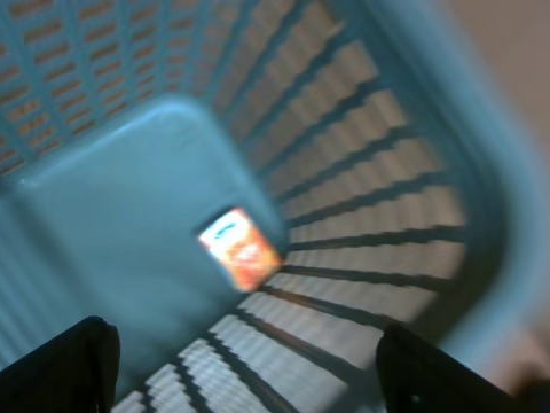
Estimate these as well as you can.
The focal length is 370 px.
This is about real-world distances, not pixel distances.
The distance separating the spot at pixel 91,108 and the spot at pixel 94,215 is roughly 0.105 m.
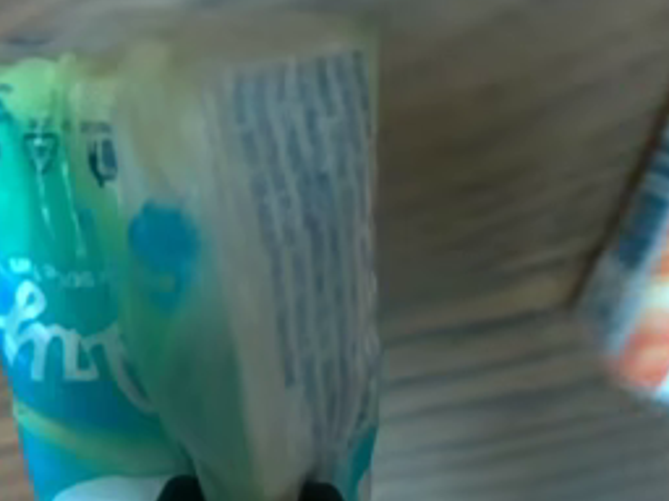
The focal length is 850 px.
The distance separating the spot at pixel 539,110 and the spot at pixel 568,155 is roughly 0.011 m.
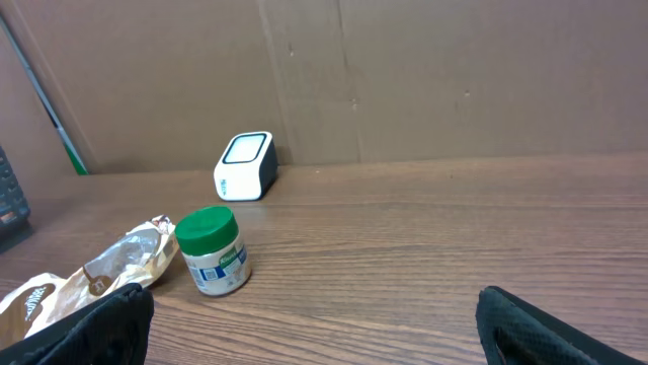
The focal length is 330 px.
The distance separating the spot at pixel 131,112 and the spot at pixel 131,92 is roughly 0.051 m.
